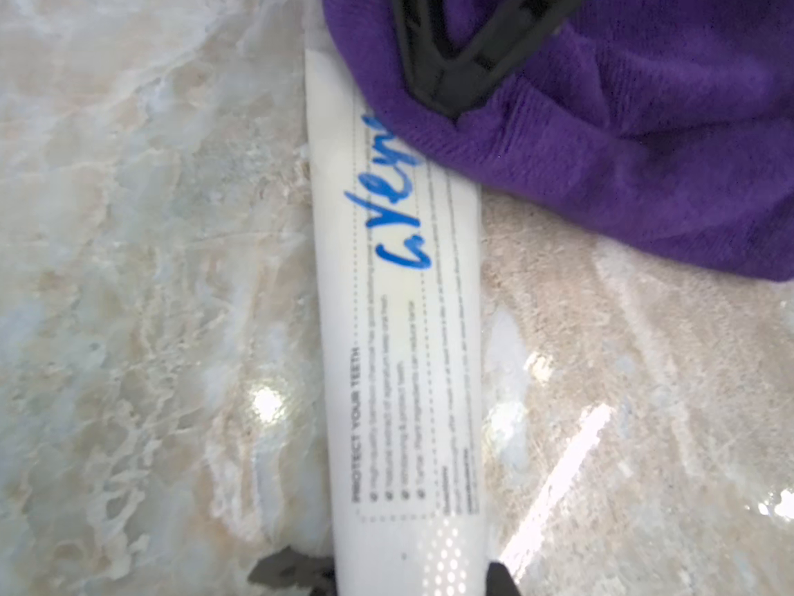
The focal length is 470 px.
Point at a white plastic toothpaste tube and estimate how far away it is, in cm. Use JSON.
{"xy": [395, 208], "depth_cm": 11.0}
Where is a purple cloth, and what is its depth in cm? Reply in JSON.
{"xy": [654, 127], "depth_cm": 12.2}
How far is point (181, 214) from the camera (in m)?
0.112
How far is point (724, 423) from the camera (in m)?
0.126
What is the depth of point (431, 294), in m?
0.102
